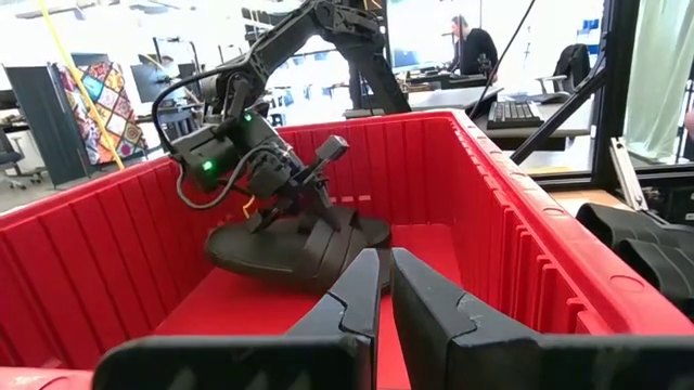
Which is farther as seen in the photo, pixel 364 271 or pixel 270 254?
pixel 270 254

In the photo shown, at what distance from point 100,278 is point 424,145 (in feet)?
1.602

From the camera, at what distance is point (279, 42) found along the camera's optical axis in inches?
19.19

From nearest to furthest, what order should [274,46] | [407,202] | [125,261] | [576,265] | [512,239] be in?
[576,265], [512,239], [125,261], [274,46], [407,202]

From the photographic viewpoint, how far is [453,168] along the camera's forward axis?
50.7cm

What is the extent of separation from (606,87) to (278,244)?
0.686 metres

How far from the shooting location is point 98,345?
0.371 m

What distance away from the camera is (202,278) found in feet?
1.830

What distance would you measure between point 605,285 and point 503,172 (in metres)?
0.143

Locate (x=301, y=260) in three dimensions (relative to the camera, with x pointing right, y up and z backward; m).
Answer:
(-0.063, -0.082, -0.464)

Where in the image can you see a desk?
(569, 124)

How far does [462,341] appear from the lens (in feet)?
0.184

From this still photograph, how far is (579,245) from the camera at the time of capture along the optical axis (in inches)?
5.57

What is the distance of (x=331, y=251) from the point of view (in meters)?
0.485

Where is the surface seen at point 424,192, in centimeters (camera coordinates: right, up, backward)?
(13.3, 1.2, -62.7)

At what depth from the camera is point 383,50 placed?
0.604 metres

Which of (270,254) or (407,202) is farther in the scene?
(407,202)

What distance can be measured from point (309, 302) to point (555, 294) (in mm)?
373

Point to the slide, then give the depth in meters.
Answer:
(287,248), 0.481 meters
